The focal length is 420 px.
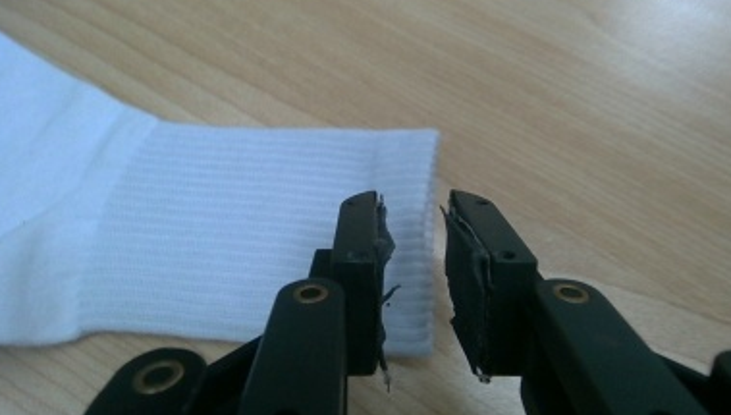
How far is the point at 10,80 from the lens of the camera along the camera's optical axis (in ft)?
0.55

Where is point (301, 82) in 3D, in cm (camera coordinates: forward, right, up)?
(16.0, -2.4, 4.8)

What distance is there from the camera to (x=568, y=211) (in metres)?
0.14

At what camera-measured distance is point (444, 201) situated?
13.8cm

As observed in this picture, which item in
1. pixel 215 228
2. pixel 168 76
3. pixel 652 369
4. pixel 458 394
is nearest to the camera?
pixel 652 369

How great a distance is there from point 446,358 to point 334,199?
2.35 inches

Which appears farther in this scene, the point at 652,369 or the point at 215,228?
the point at 215,228

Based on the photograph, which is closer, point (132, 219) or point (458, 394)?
point (458, 394)

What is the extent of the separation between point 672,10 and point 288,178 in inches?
6.69

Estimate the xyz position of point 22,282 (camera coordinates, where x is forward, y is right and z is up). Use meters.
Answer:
(0.134, -0.108, -0.024)

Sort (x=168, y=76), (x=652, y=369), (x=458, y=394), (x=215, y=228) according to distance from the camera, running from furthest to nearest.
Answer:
(x=168, y=76)
(x=215, y=228)
(x=458, y=394)
(x=652, y=369)

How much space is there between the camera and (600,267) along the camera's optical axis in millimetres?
127

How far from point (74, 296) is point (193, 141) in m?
0.06

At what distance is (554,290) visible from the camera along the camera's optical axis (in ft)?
0.23

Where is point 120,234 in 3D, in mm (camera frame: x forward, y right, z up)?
(139, -80, -9)

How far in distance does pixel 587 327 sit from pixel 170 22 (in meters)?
0.19

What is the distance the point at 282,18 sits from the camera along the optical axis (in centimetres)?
17.4

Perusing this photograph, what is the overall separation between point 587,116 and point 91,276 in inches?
6.93

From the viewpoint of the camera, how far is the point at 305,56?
6.51 inches

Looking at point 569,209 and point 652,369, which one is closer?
point 652,369

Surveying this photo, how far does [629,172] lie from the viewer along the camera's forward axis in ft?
0.46

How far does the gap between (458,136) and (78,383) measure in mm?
140

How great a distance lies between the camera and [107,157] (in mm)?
151
